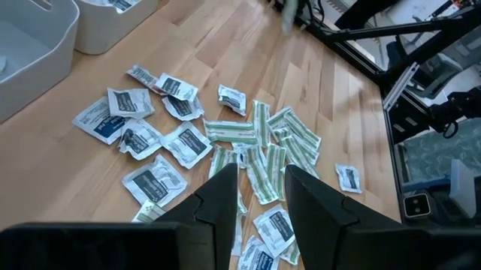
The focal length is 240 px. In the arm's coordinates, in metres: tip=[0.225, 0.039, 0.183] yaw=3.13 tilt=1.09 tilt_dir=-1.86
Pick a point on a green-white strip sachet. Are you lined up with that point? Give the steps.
Green-white strip sachet: pixel (228, 131)
Going straight down, the gripper lands at: (165, 260)
Offset right in the image ≈ 0.055 m
Offset up in the image ≈ 0.177 m
Image right, in the arm's axes = (cos(yaw), sin(yaw)) = (cos(3.13), sin(3.13)) = (-1.000, 0.012)
Image up, in the arm's axes = (-sin(yaw), cos(yaw)) = (-0.012, -1.000)
Move = offset right * image right + offset up * image up = 0.055 * (-1.000, 0.012) + 0.177 * (-0.012, -1.000) = (-0.057, -0.176) m
New position = tip + move = (0.225, 0.039) + (-0.057, -0.176) = (0.168, -0.137) m
Distance to move = sqrt((-0.057)^2 + (-0.176)^2) = 0.185 m
Lined up (within 0.02 m)? 0.185 >= 0.02, so no
